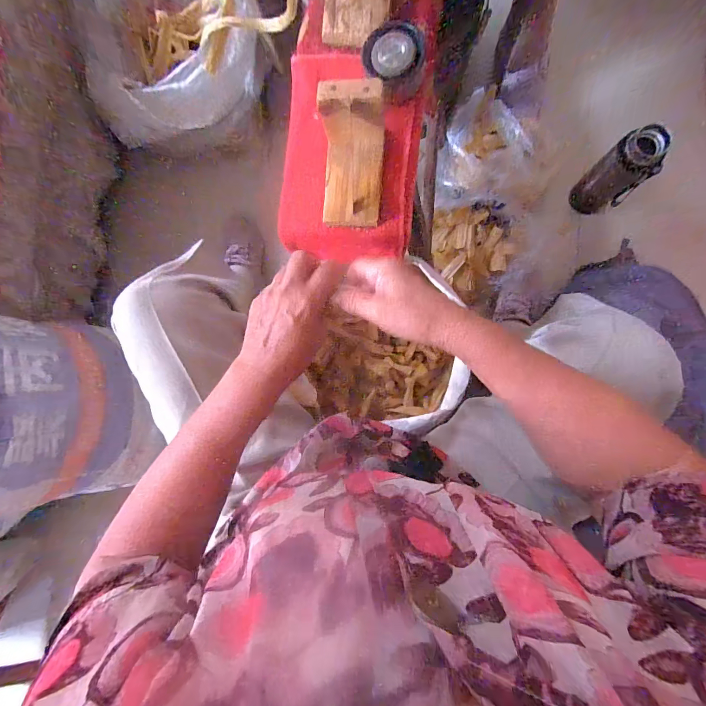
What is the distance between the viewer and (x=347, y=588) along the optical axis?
202mm

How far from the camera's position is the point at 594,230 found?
74.8 cm

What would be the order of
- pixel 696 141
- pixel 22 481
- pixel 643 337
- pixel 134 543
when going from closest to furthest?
pixel 134 543
pixel 643 337
pixel 22 481
pixel 696 141

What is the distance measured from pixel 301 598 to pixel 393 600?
5.2 centimetres

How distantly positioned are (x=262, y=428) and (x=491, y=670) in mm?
347

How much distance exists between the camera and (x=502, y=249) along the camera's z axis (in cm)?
72.9

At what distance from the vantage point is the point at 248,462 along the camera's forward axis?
446 mm

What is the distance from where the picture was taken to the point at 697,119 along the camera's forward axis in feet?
2.511

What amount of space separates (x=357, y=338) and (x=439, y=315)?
0.335 m

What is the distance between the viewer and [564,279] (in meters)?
0.753

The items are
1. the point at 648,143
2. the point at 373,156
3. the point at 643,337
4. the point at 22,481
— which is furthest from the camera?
the point at 648,143

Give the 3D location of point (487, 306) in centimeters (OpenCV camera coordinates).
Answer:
(27.4, -9.4, 74.1)

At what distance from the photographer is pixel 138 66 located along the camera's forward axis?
0.778 metres

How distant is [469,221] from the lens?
29.02 inches

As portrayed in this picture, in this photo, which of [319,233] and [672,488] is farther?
[319,233]

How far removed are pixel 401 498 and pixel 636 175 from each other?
27.80 inches

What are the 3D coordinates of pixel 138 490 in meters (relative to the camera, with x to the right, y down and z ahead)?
(-0.185, 0.119, 0.313)

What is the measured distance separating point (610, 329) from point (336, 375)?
41.4 centimetres

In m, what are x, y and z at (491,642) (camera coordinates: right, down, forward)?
(0.064, 0.134, 0.169)

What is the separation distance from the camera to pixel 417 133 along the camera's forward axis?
0.395 meters

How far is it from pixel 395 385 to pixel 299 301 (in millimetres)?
362

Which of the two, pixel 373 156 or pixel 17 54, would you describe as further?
pixel 17 54

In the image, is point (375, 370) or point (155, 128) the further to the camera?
point (155, 128)
